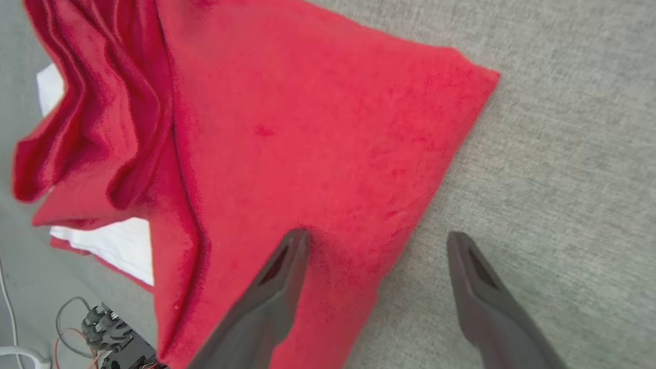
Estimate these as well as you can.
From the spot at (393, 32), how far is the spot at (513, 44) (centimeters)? 4.2 cm
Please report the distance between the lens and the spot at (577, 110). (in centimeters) 9.9 cm
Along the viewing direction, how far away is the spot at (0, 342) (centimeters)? 126.9 cm
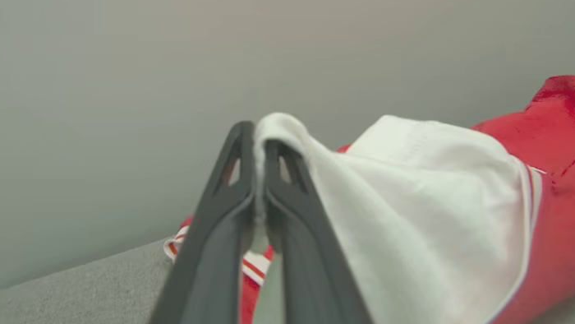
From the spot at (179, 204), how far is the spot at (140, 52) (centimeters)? 22.9 cm
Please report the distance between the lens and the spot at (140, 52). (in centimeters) 41.2 cm
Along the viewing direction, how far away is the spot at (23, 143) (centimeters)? 42.7 cm
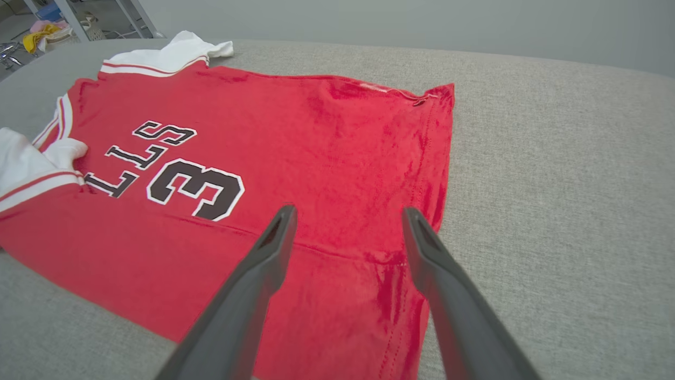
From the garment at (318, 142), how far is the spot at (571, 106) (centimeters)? 23.2 cm
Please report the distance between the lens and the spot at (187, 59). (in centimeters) 32.9 cm
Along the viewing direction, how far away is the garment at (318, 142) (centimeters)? 22.6 cm
